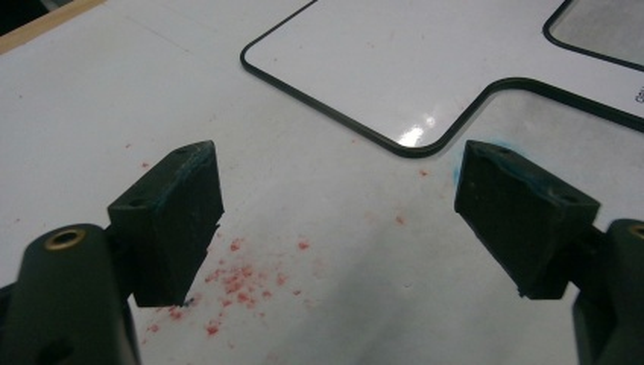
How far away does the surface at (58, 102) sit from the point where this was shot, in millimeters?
Roughly 241 mm

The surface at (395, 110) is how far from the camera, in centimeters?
Roughly 18.6 cm

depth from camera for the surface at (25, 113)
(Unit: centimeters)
Roughly 23.8 cm

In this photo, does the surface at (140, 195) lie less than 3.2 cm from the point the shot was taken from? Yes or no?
No

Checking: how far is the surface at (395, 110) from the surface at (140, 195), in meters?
Roughly 0.146 m

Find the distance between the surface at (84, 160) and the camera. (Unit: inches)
Roughly 7.9 in

